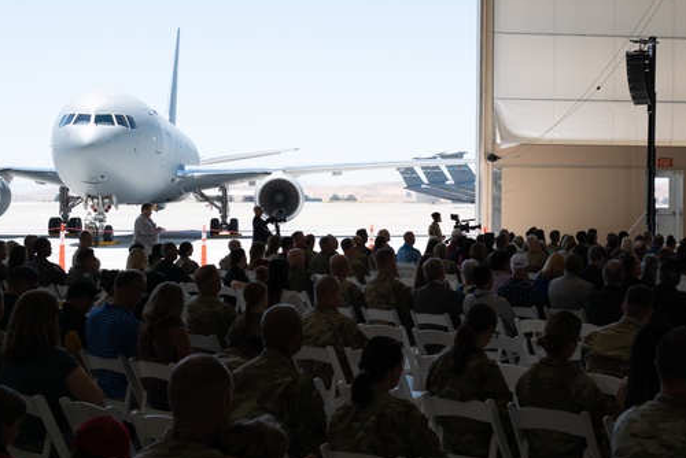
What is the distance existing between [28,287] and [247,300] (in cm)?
139

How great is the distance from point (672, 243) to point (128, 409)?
26.9 feet

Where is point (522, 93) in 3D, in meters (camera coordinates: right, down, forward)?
(3.66, -2.76, 21.90)

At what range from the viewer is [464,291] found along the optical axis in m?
8.59

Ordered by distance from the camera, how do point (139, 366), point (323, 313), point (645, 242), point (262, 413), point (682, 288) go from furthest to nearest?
point (645, 242) → point (682, 288) → point (323, 313) → point (139, 366) → point (262, 413)

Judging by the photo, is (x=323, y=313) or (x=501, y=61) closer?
(x=323, y=313)

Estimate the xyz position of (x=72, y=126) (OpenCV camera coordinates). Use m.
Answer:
(-5.35, -2.03, 21.84)

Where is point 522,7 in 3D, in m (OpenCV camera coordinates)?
(3.61, -4.46, 21.58)

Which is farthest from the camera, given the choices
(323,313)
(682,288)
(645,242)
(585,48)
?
(585,48)

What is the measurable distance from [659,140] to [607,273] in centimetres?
1548

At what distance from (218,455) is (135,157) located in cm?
2028

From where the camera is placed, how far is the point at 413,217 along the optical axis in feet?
175

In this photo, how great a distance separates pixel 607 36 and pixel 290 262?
14149 mm

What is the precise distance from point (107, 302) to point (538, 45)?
54.7 ft

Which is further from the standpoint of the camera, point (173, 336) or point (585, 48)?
point (585, 48)

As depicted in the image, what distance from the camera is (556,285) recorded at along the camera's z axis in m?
8.23

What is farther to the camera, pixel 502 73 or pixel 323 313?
pixel 502 73

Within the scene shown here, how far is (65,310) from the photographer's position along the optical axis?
6667mm

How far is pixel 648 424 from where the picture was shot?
3.31 m

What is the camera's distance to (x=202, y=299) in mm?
7113

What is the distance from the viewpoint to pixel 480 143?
73.7 feet

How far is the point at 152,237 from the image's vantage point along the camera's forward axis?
59.0 feet

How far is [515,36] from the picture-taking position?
21.6m
